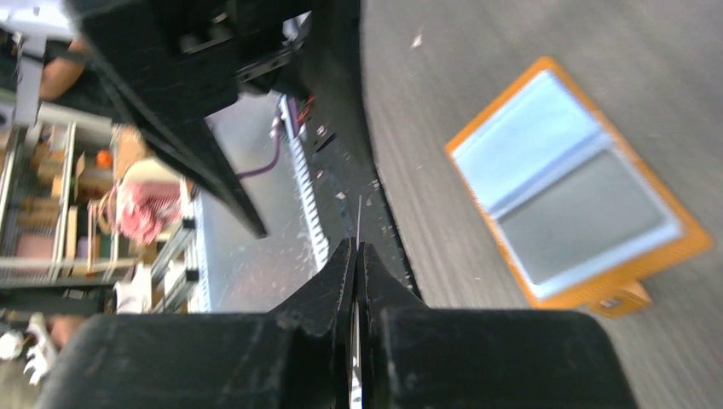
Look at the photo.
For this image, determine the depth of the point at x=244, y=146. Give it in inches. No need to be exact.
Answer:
25 in
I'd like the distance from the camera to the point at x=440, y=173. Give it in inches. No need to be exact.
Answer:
13 in
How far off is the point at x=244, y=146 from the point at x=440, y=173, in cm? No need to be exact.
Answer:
43 cm
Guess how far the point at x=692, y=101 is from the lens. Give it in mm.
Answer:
205 mm
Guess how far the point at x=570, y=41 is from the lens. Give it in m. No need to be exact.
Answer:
0.26 m
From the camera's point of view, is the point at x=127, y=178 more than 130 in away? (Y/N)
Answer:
N
